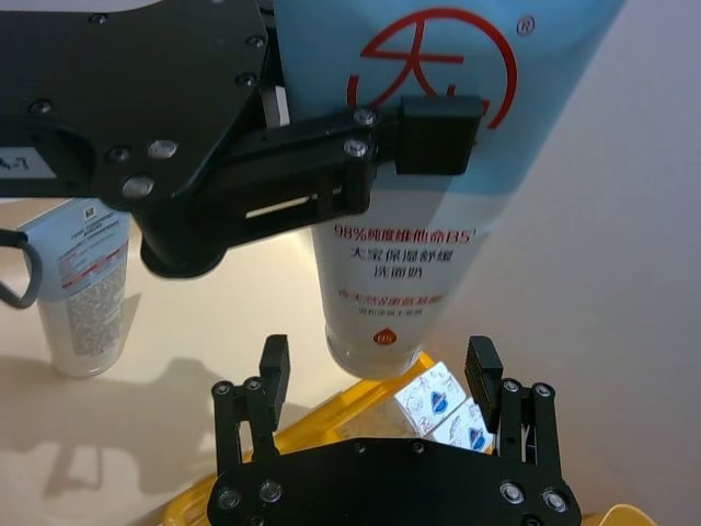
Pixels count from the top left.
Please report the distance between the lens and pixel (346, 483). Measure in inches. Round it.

4 inches.

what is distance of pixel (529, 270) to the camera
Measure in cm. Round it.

34 centimetres.

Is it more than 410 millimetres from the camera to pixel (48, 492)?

Nope.

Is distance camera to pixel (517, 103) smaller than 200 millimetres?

Yep.

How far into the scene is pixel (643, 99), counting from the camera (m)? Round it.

0.26 metres.

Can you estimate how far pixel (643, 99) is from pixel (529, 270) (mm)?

137 millimetres.

